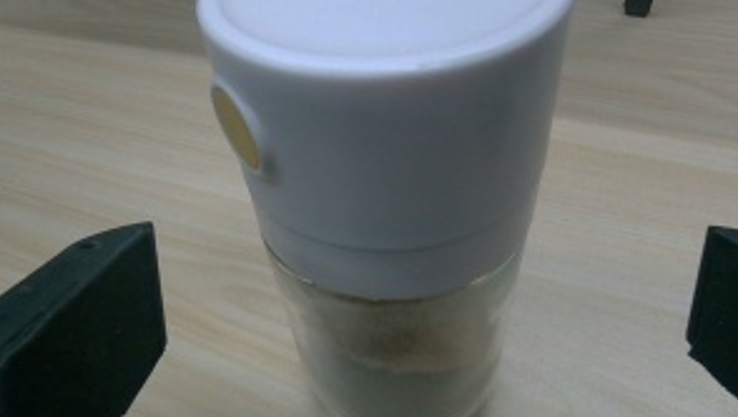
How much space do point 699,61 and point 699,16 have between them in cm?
5.9

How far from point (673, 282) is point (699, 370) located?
3.8 centimetres

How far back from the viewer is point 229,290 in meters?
0.23

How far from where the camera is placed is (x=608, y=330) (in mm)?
202

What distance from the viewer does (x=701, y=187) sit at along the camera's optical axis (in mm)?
250

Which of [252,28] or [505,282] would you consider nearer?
[252,28]

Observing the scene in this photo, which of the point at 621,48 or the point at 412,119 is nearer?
the point at 412,119

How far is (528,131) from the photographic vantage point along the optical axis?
0.306ft

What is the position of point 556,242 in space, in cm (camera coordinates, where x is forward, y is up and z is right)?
(23.4, -1.5, 8.0)

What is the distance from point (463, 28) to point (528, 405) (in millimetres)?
145

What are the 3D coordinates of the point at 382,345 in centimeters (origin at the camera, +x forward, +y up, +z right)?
(12.6, -3.2, 0.3)

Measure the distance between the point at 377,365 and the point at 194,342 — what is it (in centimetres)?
10.3

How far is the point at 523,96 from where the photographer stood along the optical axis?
0.281 feet

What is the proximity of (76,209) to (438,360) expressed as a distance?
21.1 cm

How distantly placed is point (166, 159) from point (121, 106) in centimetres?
6.6

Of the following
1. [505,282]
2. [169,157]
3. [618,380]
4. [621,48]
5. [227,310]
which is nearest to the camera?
[505,282]

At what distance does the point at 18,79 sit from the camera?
0.36 meters

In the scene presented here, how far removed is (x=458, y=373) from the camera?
0.465 feet

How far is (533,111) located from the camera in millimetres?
91

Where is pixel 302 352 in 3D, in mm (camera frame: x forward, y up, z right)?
(161, -43, -20)

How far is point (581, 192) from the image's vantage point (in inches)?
9.96

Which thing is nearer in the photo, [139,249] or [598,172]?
[139,249]

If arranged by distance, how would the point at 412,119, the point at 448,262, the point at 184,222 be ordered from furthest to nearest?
1. the point at 184,222
2. the point at 448,262
3. the point at 412,119
